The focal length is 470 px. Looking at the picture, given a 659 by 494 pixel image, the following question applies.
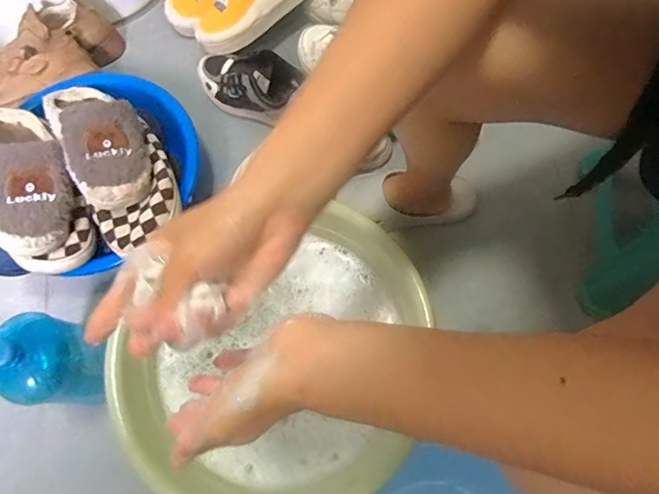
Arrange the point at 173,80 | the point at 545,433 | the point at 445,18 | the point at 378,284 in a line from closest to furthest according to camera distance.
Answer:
the point at 545,433 < the point at 445,18 < the point at 378,284 < the point at 173,80

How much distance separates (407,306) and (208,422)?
0.392 m

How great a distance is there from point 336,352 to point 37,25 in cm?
86.3

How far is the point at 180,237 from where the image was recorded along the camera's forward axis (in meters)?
0.289

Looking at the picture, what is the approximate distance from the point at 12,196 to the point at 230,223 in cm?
52.5

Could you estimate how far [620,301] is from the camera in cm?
66.5

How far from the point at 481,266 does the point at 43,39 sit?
0.835 m

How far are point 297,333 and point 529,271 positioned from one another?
562 mm

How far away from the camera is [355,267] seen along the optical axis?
2.181ft

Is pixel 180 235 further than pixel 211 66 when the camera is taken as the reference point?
No

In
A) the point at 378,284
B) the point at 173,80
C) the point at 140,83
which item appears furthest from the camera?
the point at 173,80

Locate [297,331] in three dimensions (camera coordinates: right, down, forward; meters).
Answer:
(-0.018, 0.049, 0.273)

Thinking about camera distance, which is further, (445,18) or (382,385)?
(445,18)

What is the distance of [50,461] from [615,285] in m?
0.890

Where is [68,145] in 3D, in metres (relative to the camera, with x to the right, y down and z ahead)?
(-0.366, -0.142, 0.676)

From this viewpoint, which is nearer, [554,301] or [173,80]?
[554,301]

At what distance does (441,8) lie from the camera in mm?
279

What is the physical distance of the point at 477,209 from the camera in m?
0.762

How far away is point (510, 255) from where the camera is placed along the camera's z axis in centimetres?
73.6

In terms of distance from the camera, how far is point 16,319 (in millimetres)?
605

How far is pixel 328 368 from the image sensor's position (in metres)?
0.252

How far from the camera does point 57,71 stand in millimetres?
817

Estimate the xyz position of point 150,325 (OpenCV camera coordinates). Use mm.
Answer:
(-109, 48, 292)
